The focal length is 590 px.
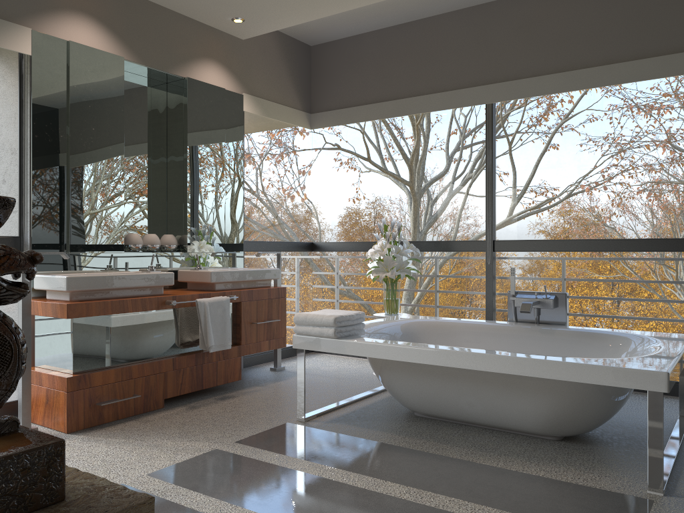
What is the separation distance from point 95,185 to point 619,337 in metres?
3.40

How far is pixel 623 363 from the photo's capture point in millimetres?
2589

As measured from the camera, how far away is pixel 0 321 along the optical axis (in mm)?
671

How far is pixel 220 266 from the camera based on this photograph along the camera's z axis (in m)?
4.78

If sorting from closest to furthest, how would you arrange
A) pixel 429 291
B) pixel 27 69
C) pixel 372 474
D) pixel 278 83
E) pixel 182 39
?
pixel 372 474, pixel 27 69, pixel 182 39, pixel 278 83, pixel 429 291

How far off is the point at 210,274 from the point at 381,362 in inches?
56.8

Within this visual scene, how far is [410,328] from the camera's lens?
4.16 m

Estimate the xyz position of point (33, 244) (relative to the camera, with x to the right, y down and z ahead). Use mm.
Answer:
(-1839, -34, 3534)

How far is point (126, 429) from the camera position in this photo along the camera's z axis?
3306mm

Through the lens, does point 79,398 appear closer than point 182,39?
Yes

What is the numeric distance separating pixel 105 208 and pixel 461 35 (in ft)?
10.3

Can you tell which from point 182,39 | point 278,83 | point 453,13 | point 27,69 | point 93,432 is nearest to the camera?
point 93,432

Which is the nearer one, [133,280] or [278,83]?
[133,280]

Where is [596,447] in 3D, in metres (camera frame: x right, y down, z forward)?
(1.29, 1.00, 2.99)

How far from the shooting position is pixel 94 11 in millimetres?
3876

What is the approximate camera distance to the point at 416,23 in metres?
5.14

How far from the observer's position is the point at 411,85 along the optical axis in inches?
203

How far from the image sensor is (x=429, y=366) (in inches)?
127

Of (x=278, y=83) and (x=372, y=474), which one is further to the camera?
(x=278, y=83)

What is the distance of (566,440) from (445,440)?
2.07 ft

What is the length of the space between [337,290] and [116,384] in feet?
22.8

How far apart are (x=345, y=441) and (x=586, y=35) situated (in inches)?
133

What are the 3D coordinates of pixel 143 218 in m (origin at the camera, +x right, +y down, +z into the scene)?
(-1.49, -0.24, 4.43)
